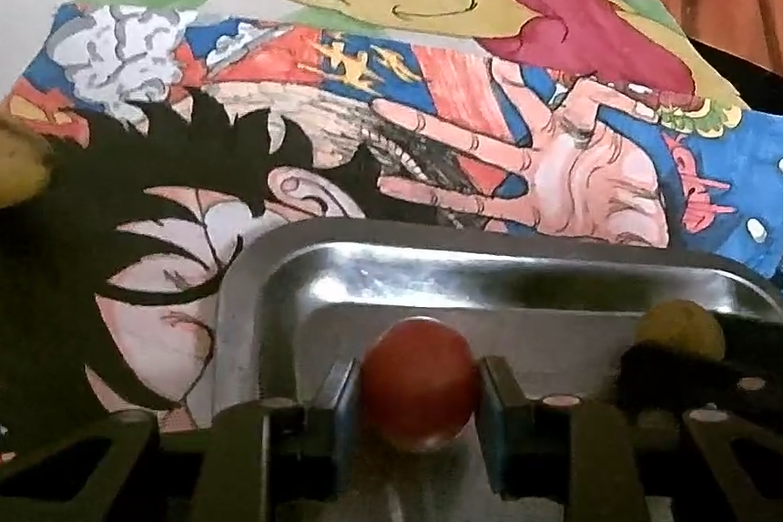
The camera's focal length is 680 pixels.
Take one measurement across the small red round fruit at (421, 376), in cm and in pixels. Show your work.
Physical span: about 3.1 cm
Endpoints: (421, 316), (421, 453)
Span in pixels = 453 - 316 = 137 px
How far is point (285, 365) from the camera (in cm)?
16.6
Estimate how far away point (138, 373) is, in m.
0.155
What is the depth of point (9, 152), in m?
0.160
